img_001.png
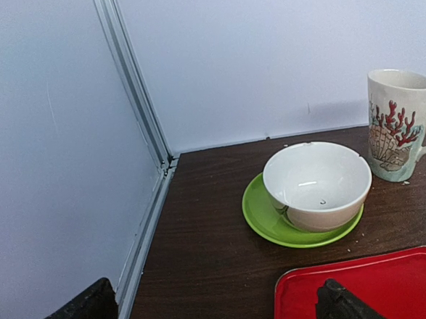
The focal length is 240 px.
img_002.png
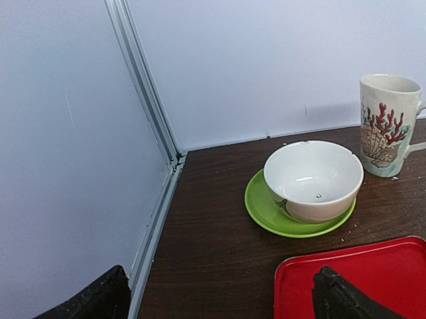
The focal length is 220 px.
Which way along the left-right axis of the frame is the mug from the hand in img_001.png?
right
